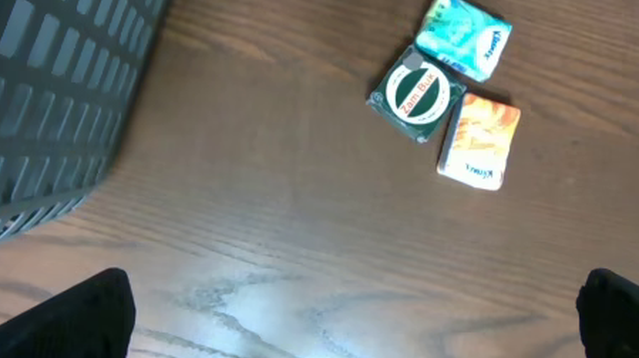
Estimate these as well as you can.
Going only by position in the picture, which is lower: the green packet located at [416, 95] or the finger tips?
the finger tips
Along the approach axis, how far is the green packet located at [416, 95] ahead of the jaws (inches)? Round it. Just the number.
12
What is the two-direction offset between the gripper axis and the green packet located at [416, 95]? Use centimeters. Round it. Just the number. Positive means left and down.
[-6, 7]
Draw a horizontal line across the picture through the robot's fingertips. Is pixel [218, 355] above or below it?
below
